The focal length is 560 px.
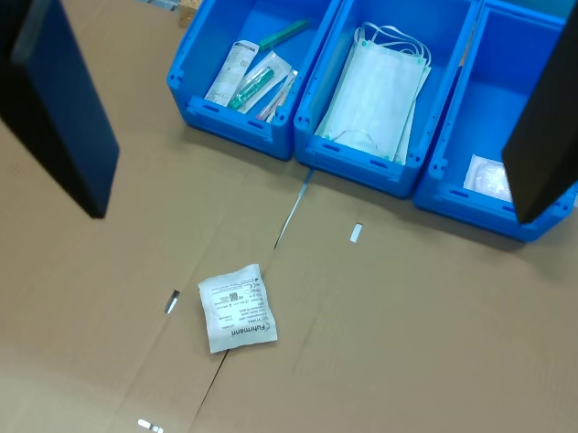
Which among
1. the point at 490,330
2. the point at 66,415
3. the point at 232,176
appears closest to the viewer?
the point at 66,415

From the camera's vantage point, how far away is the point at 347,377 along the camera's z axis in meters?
0.601

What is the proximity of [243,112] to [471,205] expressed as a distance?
1.014 ft

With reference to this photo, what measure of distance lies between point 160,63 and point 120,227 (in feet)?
0.848

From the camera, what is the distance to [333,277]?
2.150 ft

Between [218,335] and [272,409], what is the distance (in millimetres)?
94

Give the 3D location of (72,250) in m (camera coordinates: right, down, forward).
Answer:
(-0.250, 0.040, 0.659)

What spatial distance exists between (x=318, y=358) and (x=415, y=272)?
15.4 centimetres

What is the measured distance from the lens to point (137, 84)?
0.778 metres

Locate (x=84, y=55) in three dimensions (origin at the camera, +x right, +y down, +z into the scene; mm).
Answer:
(-285, -226, 795)

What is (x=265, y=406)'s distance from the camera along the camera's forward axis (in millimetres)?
584

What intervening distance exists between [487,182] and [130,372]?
46.3 cm

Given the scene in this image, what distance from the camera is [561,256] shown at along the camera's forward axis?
26.64 inches

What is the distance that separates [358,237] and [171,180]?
0.797ft

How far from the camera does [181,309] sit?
630 millimetres

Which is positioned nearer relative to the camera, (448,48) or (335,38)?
(335,38)

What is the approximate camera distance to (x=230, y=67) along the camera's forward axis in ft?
2.482

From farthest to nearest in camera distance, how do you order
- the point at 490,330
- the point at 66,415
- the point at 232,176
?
1. the point at 232,176
2. the point at 490,330
3. the point at 66,415

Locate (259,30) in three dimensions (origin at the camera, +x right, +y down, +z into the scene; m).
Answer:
(-0.042, -0.262, 0.796)

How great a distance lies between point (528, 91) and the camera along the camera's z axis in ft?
2.465

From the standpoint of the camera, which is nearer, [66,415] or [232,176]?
[66,415]

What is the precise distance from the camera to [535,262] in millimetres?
672

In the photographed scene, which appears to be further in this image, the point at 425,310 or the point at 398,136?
the point at 398,136
